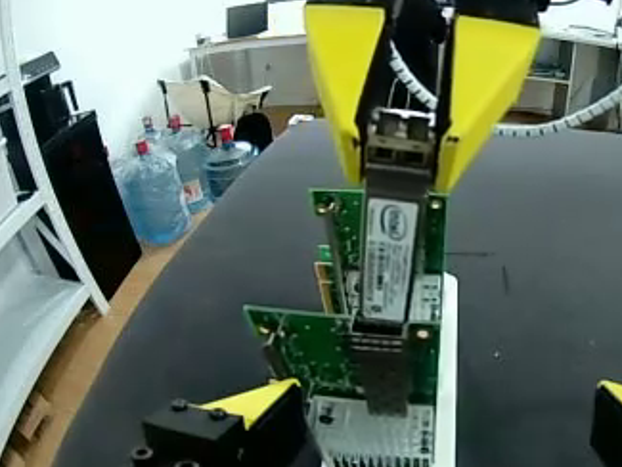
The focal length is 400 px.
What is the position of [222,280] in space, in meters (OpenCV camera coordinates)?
(-0.089, 0.045, 0.393)

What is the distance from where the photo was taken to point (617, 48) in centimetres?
175.4

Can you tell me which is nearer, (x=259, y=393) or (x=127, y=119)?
(x=259, y=393)

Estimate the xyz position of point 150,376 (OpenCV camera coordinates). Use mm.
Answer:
(-143, 113, 307)

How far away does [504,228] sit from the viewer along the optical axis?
0.384 m

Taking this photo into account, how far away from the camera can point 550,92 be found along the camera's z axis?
7.672 ft

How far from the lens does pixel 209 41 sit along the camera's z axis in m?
2.569

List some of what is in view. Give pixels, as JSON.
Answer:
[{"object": "optical module", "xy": [399, 152]}]

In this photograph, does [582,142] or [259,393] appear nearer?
[259,393]

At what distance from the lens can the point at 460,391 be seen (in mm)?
247

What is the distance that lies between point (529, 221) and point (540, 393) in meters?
0.221

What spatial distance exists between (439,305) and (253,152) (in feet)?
5.135

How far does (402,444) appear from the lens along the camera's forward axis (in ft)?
0.506

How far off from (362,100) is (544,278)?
0.946 feet

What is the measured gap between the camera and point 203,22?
8.650ft

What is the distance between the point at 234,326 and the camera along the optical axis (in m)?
0.340

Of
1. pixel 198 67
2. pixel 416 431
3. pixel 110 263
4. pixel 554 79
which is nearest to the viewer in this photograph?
pixel 416 431

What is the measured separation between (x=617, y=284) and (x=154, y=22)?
2700 mm
